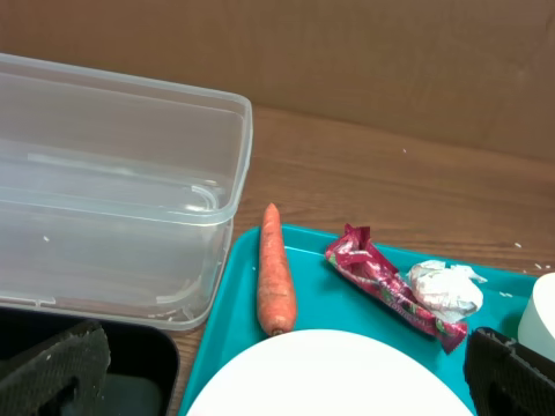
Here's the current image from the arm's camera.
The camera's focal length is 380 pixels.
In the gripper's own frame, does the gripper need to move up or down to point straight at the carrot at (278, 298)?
down

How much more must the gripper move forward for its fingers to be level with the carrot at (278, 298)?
14.2 cm

